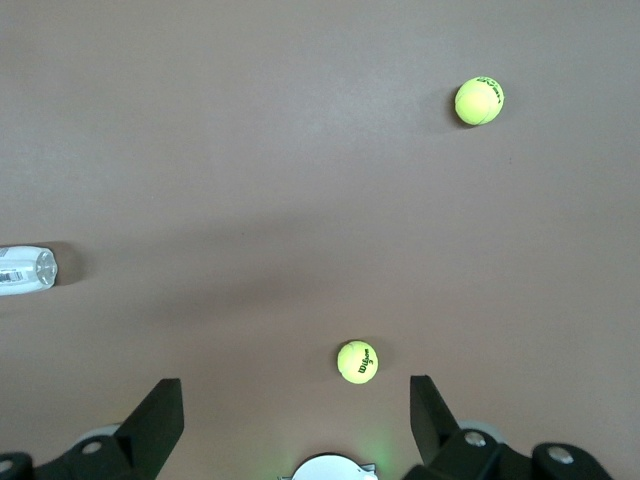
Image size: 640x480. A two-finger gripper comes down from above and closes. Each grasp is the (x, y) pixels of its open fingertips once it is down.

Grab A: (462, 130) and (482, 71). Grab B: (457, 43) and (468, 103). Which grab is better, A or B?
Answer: A

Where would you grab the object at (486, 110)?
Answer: [[469, 73], [481, 131]]

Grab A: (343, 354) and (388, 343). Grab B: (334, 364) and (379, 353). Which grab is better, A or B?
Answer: B

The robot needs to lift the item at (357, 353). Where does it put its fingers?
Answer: [[332, 364], [381, 353]]

